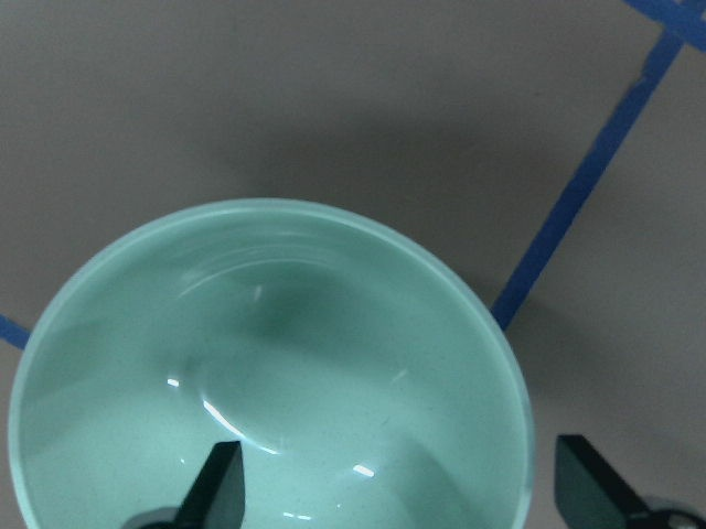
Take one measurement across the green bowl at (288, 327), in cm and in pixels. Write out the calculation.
Real span ≈ 13.4 cm
Opposite edges: (21, 364), (515, 364)
Span in pixels = 515 − 21 = 494 px
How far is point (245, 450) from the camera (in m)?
0.200
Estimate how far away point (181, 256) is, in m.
0.160
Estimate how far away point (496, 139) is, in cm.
19.6
